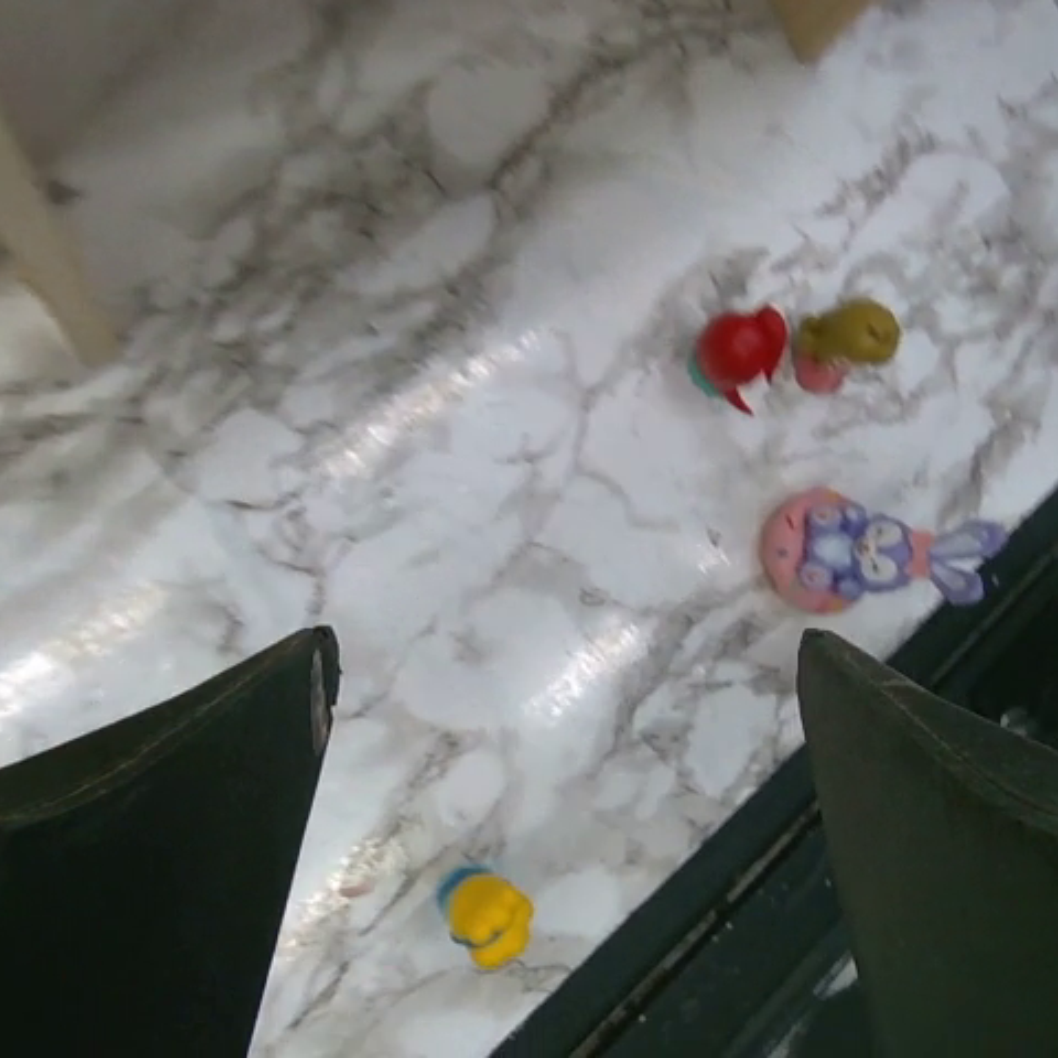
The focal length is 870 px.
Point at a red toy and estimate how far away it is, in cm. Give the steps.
Position in the image: (743, 342)
Edge pixels: (715, 393), (764, 307)
Span in the image = sqrt((764 - 715)**2 + (393 - 307)**2) = 99 px
Actual span ~ 4.4 cm
Depth = focal length * actual span / span in the image = 870 * 4.4 / 99 = 38.7 cm
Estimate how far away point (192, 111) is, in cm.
35.0
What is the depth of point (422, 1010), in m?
0.35
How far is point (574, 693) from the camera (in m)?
0.39
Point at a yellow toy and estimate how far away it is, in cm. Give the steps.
Position in the image: (486, 909)
Edge pixels: (454, 939), (515, 889)
Span in the image = sqrt((515 - 454)**2 + (939 - 889)**2) = 79 px
Actual span ~ 2.8 cm
Depth = focal length * actual span / span in the image = 870 * 2.8 / 79 = 30.8 cm
